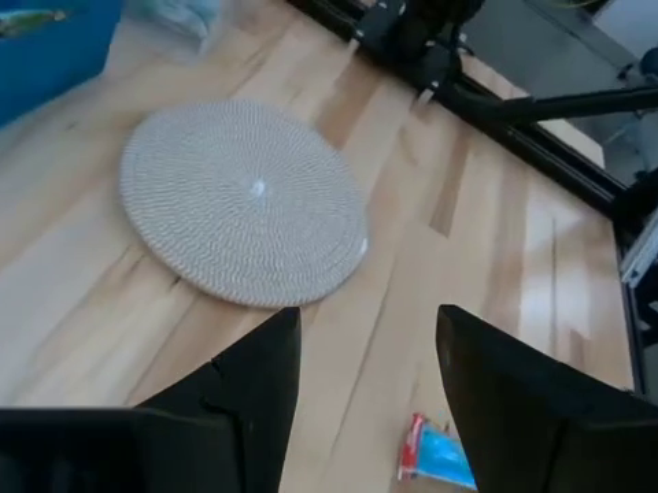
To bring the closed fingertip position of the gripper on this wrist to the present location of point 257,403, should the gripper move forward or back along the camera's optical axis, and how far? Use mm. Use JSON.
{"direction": "back", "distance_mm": 44}

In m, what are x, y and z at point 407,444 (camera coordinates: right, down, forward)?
(0.052, 0.131, 0.291)

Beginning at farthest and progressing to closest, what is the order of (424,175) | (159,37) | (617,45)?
(617,45) > (424,175) > (159,37)

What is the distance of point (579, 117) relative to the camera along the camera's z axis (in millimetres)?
522

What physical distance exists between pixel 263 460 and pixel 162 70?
1.299 feet

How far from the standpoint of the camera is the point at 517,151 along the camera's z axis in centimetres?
57.7

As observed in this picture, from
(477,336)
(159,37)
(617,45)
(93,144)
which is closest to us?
(477,336)

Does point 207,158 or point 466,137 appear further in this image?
point 466,137

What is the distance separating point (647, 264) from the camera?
527mm

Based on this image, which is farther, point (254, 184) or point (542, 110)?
point (542, 110)

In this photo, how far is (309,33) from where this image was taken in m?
0.527

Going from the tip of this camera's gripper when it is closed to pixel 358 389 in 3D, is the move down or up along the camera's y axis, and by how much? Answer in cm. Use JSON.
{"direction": "down", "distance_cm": 7.9}

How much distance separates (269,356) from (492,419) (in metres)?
0.040

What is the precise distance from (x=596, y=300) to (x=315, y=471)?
1.242 feet

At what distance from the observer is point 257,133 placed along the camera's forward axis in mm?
388

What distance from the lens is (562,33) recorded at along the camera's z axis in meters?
3.461

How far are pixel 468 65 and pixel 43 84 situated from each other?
0.550 metres

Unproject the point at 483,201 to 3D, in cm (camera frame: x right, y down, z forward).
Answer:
(17.0, -4.9, 48.9)

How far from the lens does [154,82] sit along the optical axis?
379 millimetres

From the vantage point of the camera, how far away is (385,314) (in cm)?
34.9

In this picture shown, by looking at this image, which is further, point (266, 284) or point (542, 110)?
point (542, 110)

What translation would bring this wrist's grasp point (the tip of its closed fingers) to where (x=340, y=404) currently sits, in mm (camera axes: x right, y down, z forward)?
(-3, 85, 185)

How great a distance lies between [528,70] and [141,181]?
2987mm

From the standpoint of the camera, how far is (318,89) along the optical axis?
472 millimetres

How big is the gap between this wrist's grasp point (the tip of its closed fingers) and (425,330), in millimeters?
262

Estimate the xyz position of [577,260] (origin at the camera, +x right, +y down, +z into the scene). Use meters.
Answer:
(0.286, 0.017, 0.505)

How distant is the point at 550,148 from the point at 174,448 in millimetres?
658
